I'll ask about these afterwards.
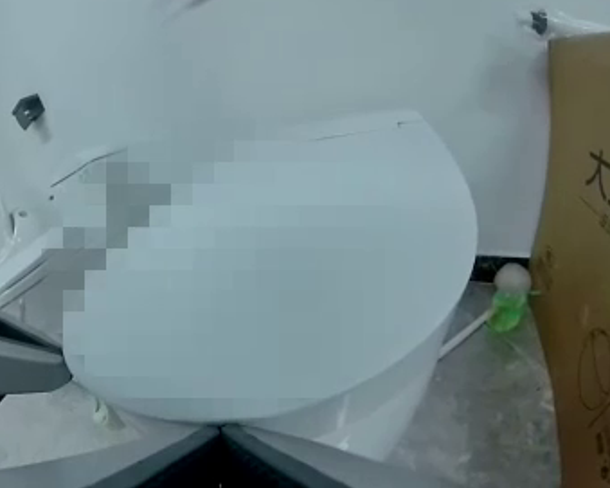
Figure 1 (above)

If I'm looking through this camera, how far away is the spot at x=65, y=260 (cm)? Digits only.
54.6
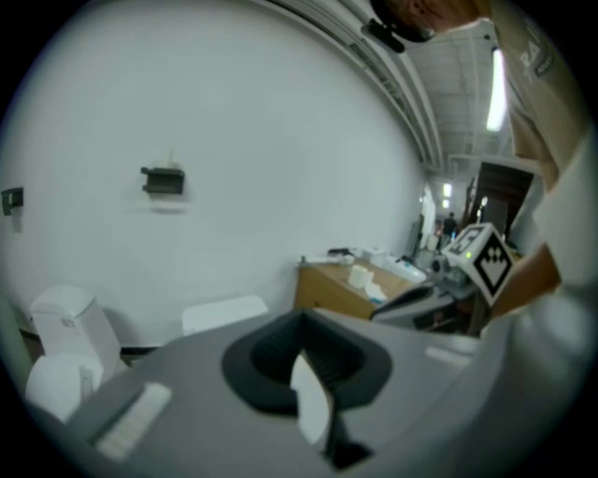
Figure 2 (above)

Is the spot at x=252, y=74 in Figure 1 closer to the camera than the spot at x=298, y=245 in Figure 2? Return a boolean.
true
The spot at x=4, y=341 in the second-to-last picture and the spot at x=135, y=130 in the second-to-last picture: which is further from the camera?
spot at x=135, y=130 in the second-to-last picture
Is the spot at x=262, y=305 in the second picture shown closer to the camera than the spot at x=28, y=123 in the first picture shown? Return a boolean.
true
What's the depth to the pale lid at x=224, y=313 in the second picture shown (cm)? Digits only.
56.3
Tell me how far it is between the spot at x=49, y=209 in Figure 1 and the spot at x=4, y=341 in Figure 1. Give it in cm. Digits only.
200.5
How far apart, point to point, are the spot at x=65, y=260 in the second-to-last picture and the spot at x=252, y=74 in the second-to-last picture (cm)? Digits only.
73.8
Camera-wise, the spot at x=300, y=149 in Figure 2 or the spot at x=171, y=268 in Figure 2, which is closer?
spot at x=171, y=268 in Figure 2
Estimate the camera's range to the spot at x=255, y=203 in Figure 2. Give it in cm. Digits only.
71.6
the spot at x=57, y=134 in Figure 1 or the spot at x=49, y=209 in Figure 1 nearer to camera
spot at x=57, y=134 in Figure 1
